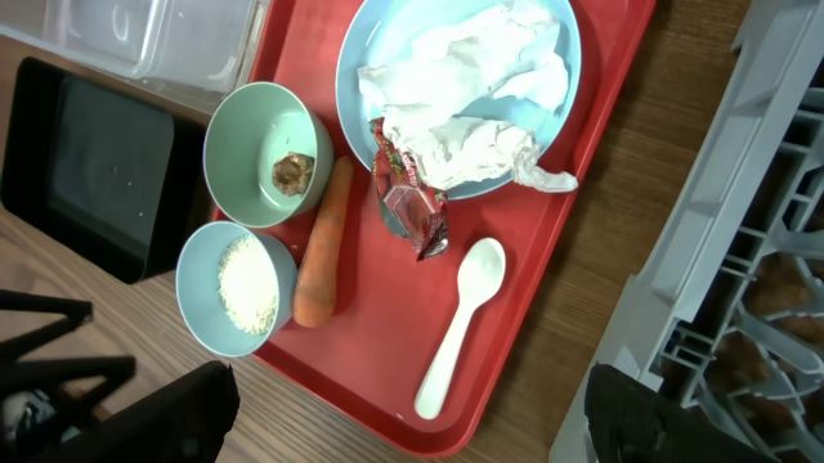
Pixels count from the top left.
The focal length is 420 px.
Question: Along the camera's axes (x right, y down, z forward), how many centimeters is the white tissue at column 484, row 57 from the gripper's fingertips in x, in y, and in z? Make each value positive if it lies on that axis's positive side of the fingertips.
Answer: (5.2, -15.0, 18.3)

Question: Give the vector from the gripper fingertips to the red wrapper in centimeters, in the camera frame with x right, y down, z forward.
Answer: (0.5, -5.4, 21.1)

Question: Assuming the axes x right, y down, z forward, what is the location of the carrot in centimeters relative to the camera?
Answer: (-7.5, 5.0, 34.1)

